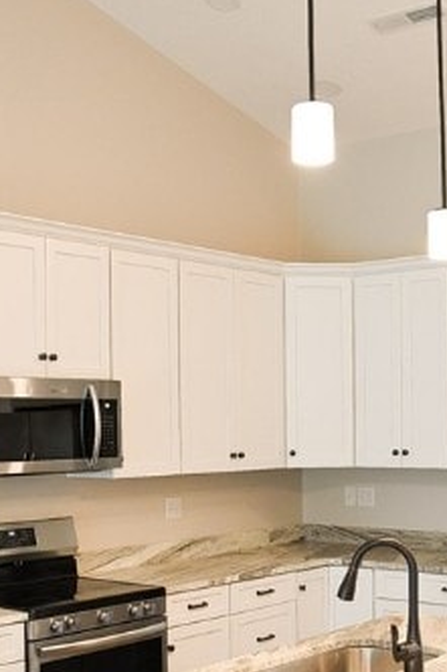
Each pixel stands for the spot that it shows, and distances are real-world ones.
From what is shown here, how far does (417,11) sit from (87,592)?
9.59ft

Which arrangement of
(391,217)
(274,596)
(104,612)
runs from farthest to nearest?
(391,217) → (274,596) → (104,612)

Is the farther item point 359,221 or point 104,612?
point 359,221

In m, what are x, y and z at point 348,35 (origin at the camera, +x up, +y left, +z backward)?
(1.40, -0.60, -5.15)

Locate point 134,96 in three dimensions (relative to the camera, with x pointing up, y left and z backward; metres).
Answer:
(1.18, 0.44, -5.49)

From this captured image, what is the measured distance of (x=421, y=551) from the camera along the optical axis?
5.63 metres

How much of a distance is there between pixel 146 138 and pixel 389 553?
2464 mm

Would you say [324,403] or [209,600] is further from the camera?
[324,403]

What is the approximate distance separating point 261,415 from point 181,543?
792 millimetres

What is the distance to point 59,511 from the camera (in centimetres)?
491

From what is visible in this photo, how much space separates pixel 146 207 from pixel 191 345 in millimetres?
790

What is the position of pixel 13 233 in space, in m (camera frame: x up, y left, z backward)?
(0.41, 0.85, -4.44)

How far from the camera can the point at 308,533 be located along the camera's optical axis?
6.25 m

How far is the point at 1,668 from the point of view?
386 centimetres

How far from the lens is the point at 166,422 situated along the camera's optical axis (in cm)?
507

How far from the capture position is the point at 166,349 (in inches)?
201

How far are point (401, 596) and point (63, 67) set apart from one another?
9.91 feet

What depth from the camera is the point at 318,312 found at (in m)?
5.78

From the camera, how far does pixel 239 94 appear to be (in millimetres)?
5906

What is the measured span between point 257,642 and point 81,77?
2.84 metres

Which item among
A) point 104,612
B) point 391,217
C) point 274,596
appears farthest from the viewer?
point 391,217

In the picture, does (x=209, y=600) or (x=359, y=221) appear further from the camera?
(x=359, y=221)

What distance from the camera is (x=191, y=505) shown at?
5608mm
